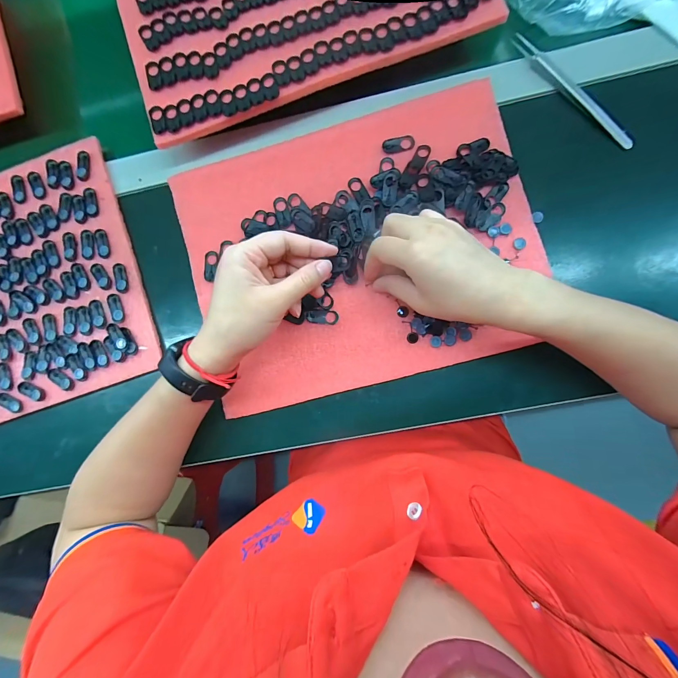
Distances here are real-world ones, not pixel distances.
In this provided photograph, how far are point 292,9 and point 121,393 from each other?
16.90 inches

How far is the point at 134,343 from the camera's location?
329mm

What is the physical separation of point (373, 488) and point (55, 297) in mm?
382

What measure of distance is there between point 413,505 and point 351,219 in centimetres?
25.7

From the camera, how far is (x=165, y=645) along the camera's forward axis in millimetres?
180

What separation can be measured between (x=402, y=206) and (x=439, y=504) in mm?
263

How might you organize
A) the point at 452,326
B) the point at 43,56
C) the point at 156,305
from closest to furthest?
the point at 452,326, the point at 156,305, the point at 43,56

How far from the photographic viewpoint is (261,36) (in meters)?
0.313

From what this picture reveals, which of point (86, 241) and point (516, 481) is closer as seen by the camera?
point (516, 481)

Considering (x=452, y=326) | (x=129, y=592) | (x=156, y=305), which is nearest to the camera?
(x=129, y=592)

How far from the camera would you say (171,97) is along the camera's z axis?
31.2cm

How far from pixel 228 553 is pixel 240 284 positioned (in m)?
0.204

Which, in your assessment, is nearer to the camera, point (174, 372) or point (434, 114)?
point (174, 372)

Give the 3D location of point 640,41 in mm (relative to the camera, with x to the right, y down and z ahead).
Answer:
(300, -297, 314)

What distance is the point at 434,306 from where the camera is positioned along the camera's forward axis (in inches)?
9.70

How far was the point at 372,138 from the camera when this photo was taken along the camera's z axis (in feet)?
1.038

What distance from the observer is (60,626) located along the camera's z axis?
0.201 metres

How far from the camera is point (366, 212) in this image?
0.310m

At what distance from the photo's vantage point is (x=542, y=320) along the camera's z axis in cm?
22.6

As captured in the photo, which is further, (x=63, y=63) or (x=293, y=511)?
(x=63, y=63)

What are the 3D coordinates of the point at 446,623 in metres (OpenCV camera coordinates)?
(0.058, 0.154, 0.171)

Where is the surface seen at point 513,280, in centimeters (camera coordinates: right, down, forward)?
(12.9, -4.3, 23.2)

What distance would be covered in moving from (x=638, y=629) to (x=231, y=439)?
0.309 metres
